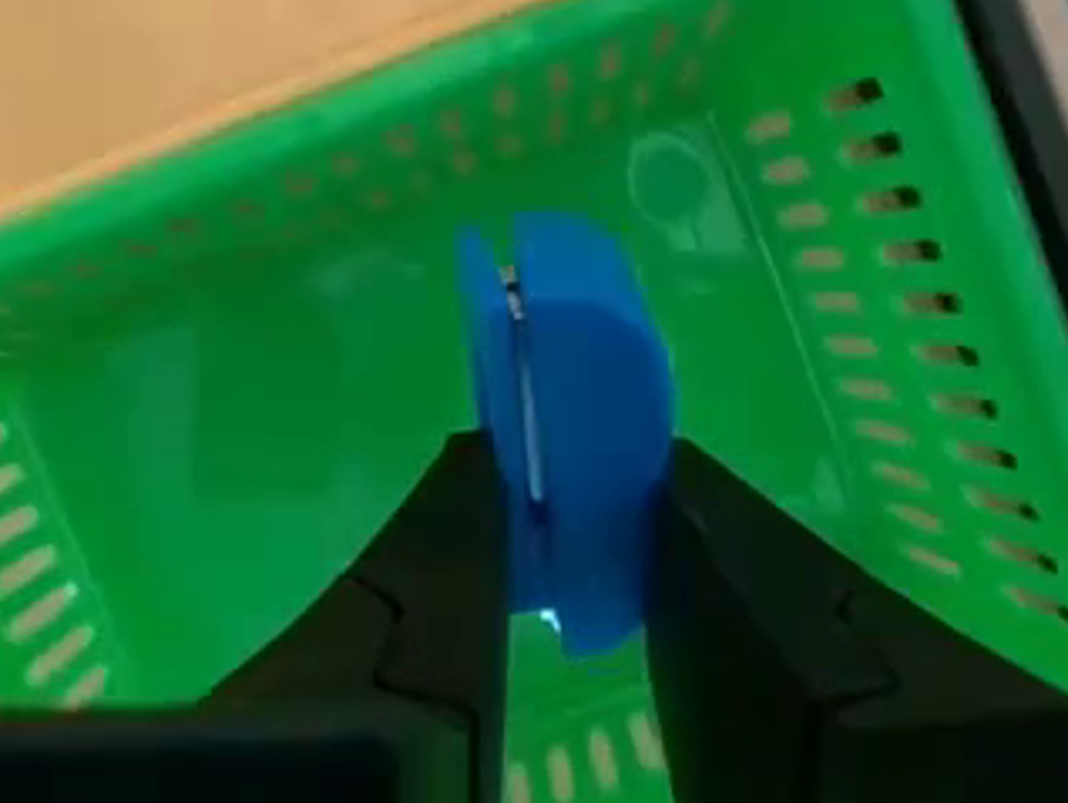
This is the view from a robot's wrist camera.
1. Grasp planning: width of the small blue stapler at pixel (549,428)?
That'd be about 1.5 centimeters.
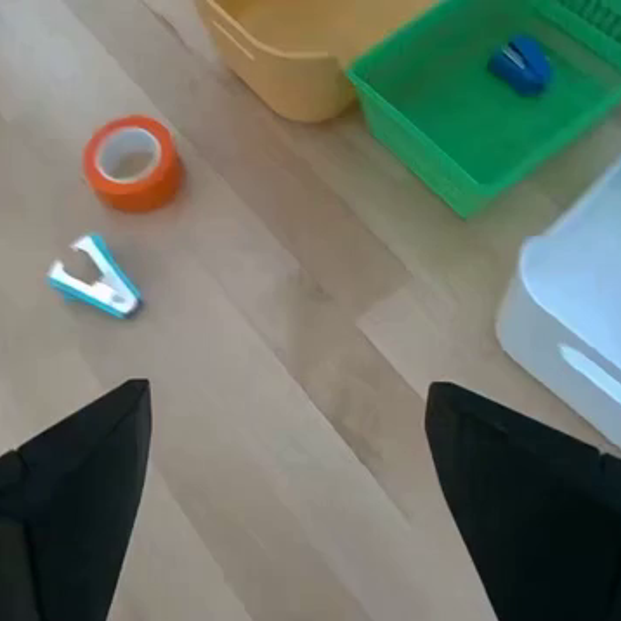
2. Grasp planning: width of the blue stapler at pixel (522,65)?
That'd be about 3.5 centimeters.
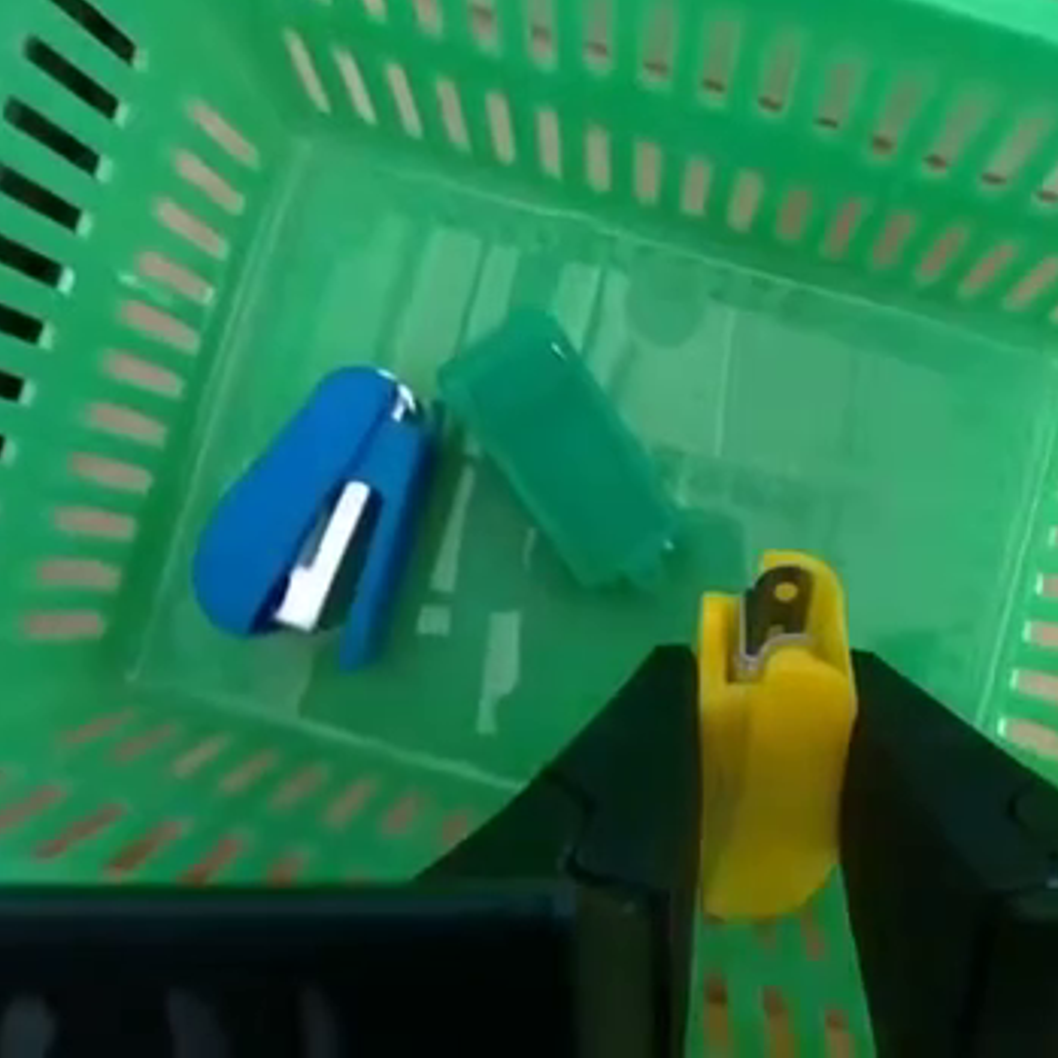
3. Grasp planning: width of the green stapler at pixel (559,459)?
That'd be about 1.7 centimeters.
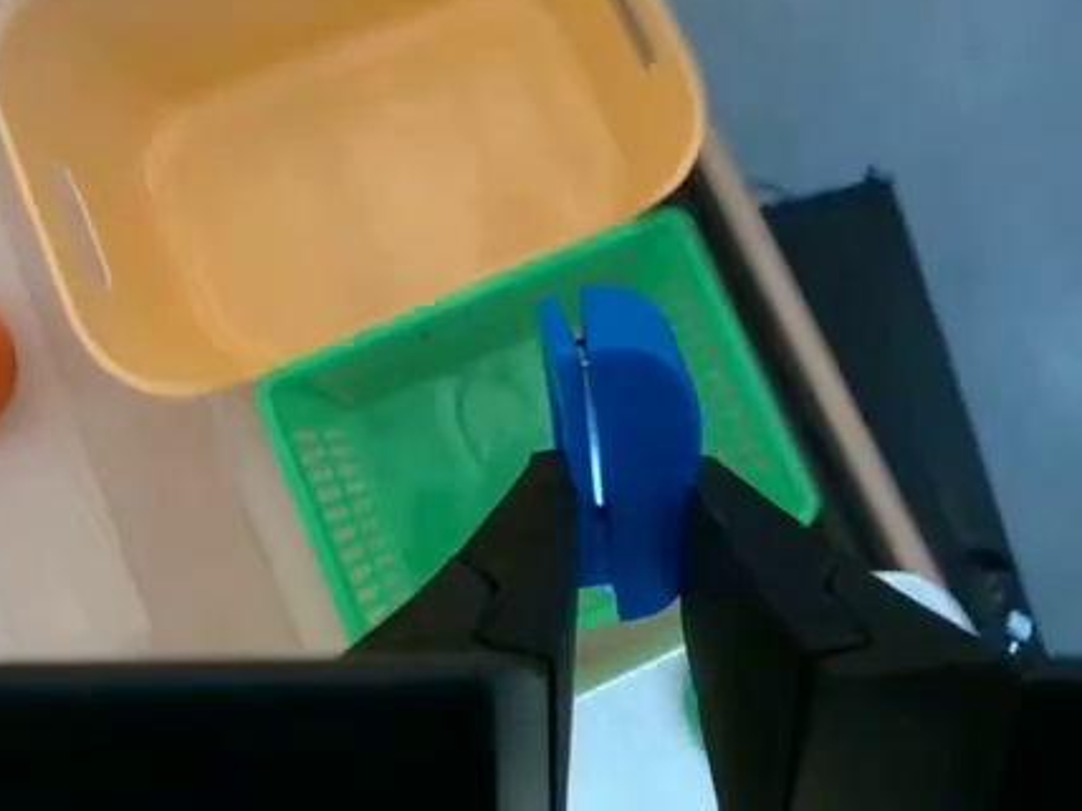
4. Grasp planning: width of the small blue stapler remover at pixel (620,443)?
That'd be about 1.5 centimeters.
